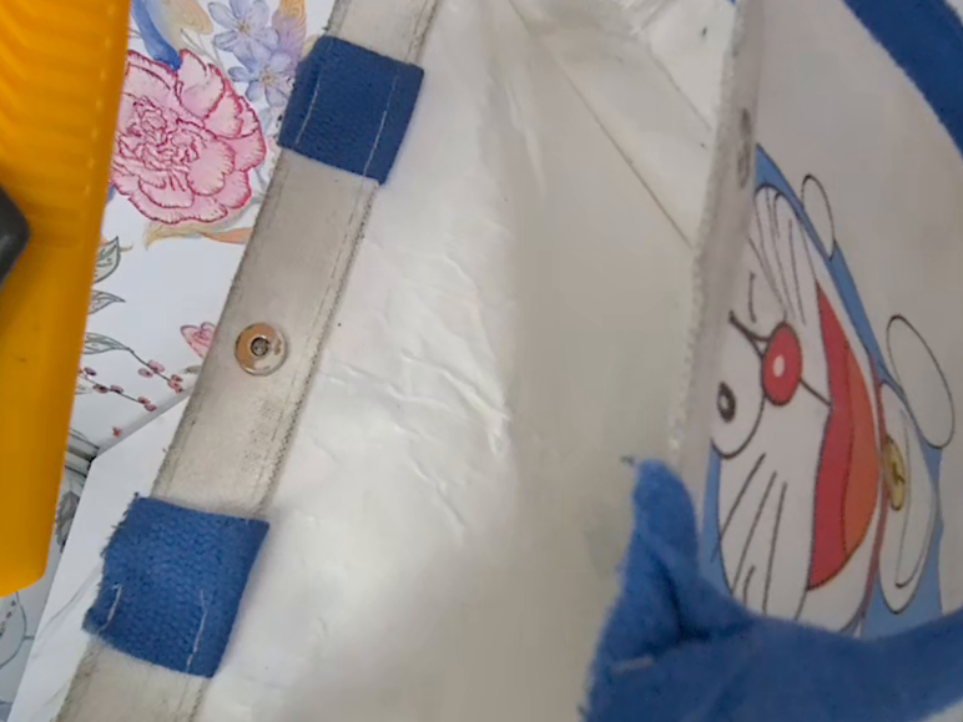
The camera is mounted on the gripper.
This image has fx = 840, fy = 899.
How wide should I open the fingers to get around the blue strap at pixel (353, 92), in cm? No need to be exact. Digits only. 4
Give the depth of the blue strap at pixel (353, 92) relative to the camera. In cm, please. No need to be exact. Digits only. 26
